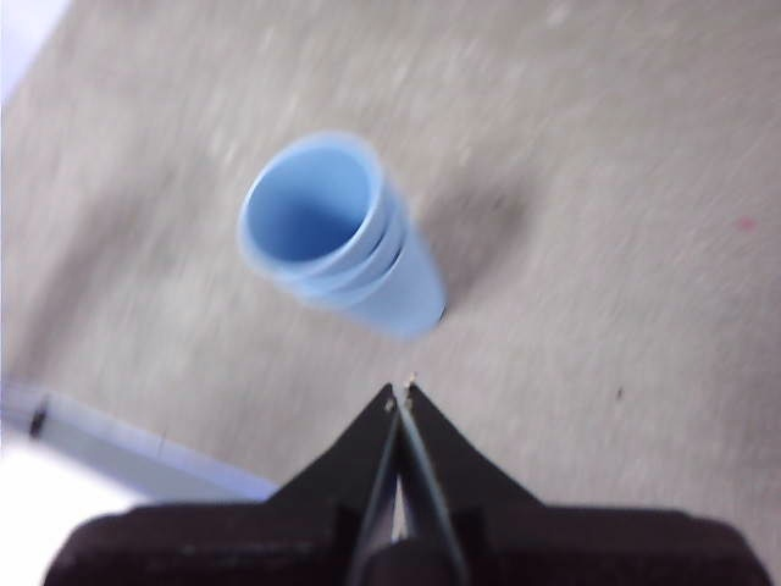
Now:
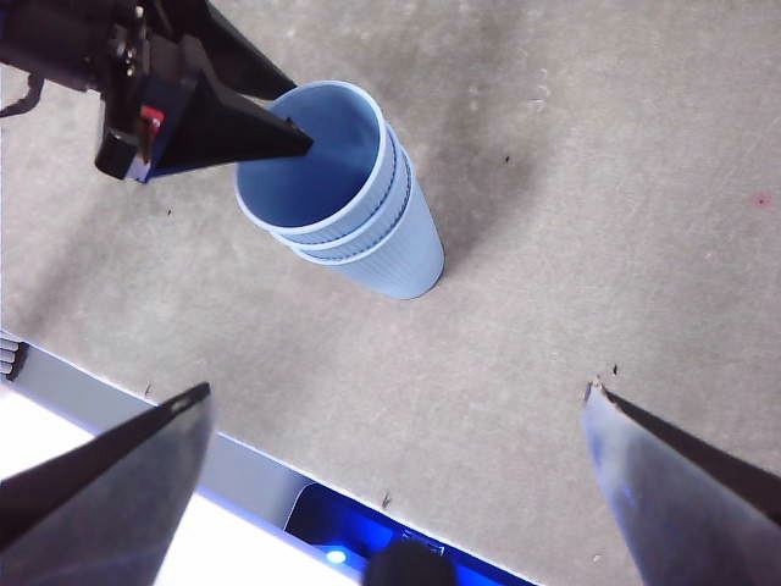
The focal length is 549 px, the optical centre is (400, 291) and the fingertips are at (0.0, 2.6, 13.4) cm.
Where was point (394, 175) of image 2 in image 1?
[391, 217]
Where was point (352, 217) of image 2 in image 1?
[352, 256]
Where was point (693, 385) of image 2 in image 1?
[697, 403]
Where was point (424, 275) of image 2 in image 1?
[426, 314]
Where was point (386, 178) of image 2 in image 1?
[382, 219]
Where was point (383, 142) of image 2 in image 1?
[376, 186]
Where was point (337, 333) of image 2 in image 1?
[346, 375]
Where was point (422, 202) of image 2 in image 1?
[420, 243]
